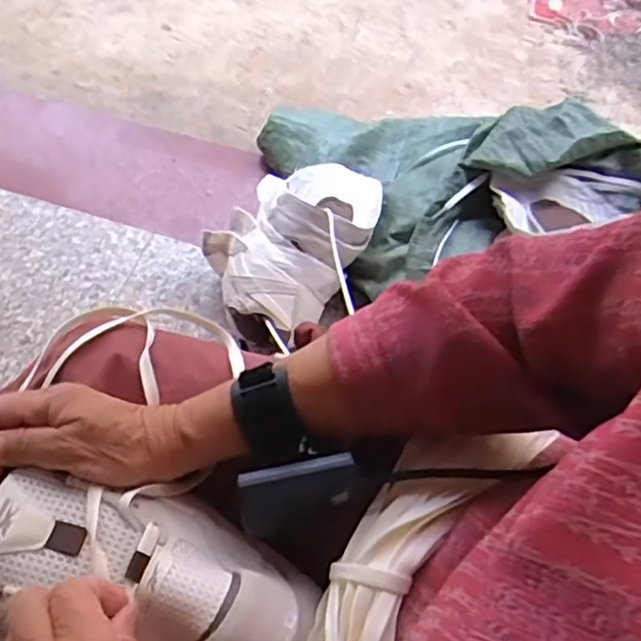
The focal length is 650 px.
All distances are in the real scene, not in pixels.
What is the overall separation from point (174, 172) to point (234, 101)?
26.3cm

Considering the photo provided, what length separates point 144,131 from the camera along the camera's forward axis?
3.838 feet

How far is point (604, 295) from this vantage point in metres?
0.303

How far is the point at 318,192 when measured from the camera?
0.992 m

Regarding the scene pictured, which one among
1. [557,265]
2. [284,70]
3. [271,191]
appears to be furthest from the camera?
[284,70]

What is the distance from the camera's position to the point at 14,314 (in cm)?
93.2

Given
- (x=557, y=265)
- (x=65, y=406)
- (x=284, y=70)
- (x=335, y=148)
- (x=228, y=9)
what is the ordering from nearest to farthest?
(x=557, y=265) → (x=65, y=406) → (x=335, y=148) → (x=284, y=70) → (x=228, y=9)

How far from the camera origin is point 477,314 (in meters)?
0.349

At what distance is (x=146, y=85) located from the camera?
1275mm

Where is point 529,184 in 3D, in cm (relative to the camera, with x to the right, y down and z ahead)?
(27.9, -18.6, 89.7)

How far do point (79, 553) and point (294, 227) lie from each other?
59.7 cm

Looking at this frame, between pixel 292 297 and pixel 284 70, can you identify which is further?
pixel 284 70

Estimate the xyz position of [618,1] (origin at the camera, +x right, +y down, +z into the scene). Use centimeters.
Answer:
(78.8, -85.8, 178.0)

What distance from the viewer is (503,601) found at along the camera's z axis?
0.237 metres

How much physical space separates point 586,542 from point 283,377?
0.187 meters

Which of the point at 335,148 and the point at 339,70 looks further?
the point at 339,70

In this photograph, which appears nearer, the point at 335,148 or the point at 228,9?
the point at 335,148

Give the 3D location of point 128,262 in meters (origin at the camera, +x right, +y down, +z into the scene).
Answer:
(-0.303, -0.093, 0.994)

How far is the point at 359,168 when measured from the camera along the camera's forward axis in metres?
1.079

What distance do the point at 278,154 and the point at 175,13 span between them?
65.4 cm

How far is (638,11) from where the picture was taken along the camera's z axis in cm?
175.1

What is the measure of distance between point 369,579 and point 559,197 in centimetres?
69.8
